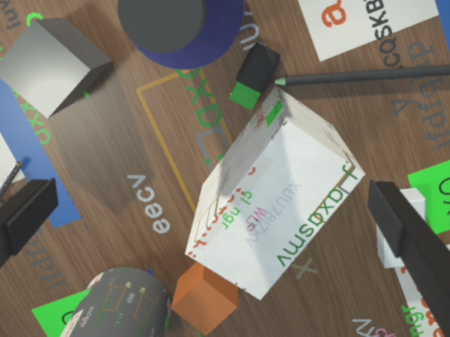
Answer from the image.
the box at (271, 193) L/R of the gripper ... right
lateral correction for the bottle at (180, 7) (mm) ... 12 to the left
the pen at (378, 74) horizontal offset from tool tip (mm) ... 108 to the right
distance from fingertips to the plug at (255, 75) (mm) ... 172
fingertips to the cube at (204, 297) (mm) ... 219
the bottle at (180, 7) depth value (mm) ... 151
